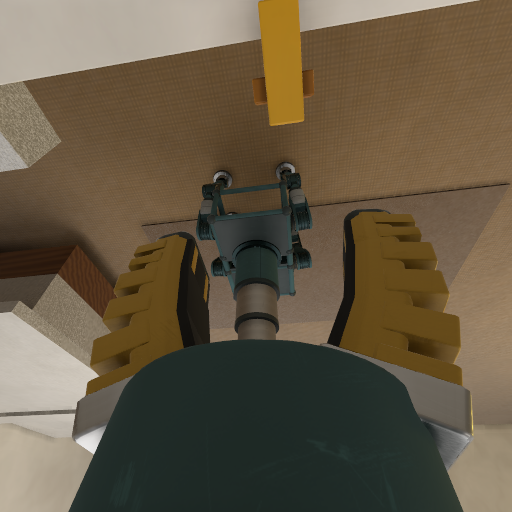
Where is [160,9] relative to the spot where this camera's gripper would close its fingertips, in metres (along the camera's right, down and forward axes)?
(-0.104, -0.255, 0.157)

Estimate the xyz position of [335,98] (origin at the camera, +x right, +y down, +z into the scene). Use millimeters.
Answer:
(330, -654, 1118)

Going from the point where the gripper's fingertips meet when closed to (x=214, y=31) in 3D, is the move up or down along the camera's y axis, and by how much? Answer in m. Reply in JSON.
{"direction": "up", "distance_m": 0.242}

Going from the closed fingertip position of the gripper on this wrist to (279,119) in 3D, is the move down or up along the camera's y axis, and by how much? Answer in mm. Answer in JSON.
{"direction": "up", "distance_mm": 135}

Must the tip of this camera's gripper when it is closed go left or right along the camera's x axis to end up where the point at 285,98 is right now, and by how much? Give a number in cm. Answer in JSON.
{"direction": "right", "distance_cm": 2.2}

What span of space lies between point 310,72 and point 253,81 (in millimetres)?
55

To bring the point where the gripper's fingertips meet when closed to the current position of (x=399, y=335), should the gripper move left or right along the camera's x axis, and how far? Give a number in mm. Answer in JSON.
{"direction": "right", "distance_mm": 27}

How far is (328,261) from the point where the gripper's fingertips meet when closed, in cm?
173.5

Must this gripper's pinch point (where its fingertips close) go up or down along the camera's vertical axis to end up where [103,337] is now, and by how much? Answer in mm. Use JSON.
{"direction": "down", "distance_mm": 20}

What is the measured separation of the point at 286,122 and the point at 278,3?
90mm

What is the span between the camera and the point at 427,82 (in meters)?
1.077

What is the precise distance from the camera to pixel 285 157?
1.297 m

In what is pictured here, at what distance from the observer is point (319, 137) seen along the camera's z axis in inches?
48.44

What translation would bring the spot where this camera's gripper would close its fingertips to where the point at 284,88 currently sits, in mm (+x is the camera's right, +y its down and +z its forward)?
(20, -158, 132)

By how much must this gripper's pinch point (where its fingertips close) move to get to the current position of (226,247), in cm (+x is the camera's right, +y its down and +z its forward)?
(-12.0, -3.6, 91.7)

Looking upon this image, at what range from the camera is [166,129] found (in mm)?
1205

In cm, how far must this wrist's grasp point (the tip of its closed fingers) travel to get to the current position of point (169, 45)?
31.1

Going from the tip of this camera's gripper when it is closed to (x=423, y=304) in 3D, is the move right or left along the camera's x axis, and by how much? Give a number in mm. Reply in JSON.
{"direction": "right", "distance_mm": 38}

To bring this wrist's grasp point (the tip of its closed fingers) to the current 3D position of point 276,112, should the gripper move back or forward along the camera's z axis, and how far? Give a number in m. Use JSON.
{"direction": "forward", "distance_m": 0.140}
